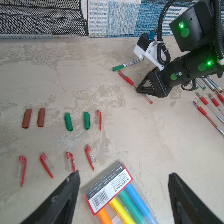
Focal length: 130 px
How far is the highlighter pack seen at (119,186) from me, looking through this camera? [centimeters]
about 25.3 cm
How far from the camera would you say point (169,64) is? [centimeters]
about 29.0 cm
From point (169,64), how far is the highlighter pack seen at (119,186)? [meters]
about 0.278 m
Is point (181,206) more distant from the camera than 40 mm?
yep
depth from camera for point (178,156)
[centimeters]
about 31.3 cm
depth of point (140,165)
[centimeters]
about 29.3 cm
